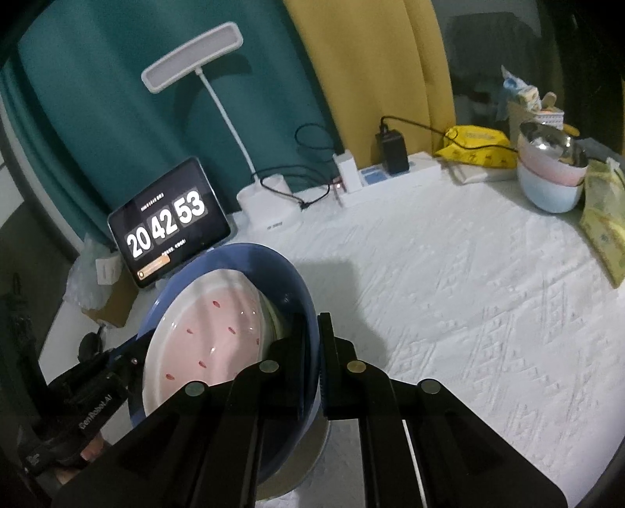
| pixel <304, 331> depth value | 10.3cm |
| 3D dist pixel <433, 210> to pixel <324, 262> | 17.9cm |
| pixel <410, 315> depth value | 22.7cm |
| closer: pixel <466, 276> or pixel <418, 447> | Pixel <418, 447> |
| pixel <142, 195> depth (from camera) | 38.8cm |
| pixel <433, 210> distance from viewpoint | 31.7cm |
